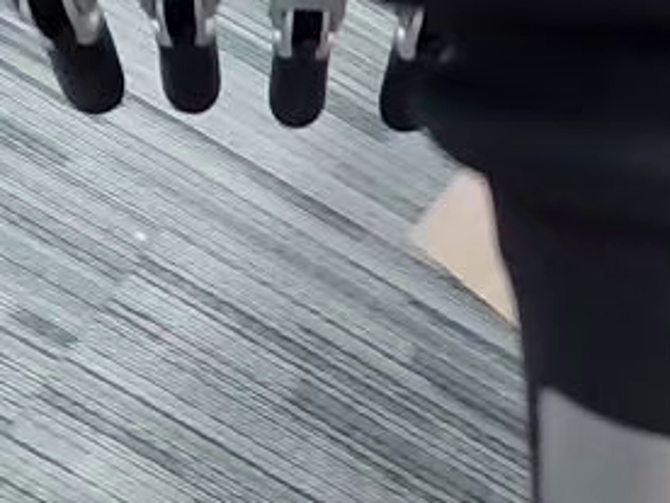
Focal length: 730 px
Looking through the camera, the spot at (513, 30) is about 46 mm away.
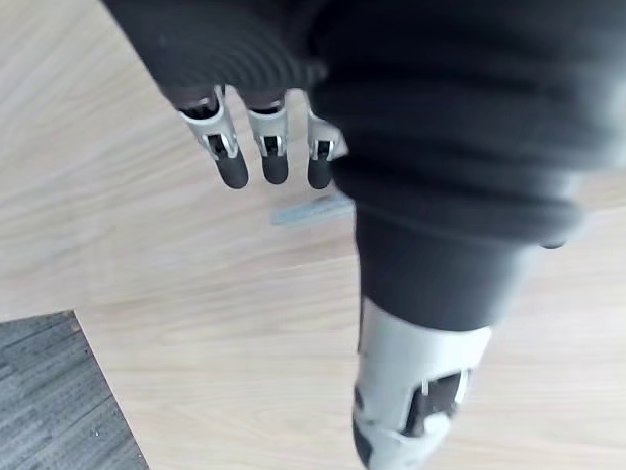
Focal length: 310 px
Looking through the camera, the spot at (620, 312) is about 224 mm away.
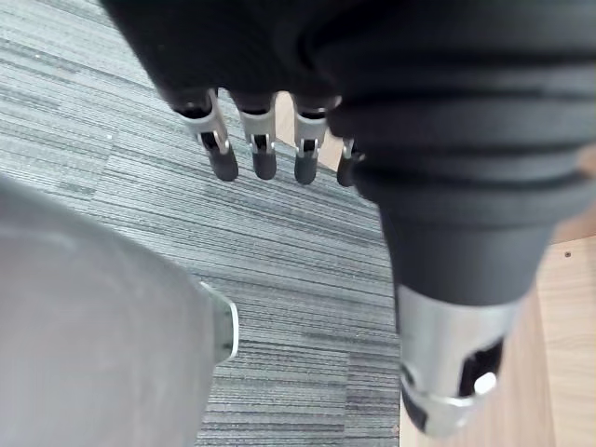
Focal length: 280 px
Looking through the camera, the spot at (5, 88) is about 416 mm away.
